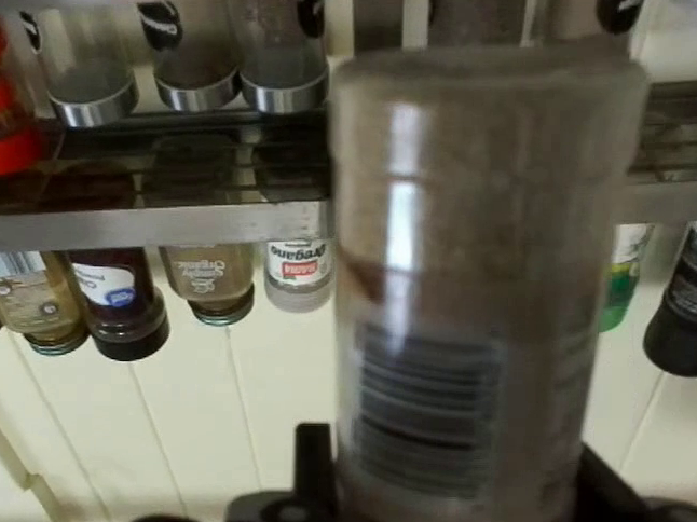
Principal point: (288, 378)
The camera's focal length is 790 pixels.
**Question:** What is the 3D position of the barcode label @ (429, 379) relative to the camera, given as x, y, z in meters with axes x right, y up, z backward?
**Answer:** (0.021, 0.000, -0.122)

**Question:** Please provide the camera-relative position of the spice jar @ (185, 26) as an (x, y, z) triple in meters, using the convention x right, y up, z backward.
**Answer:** (-0.049, 0.165, -0.371)

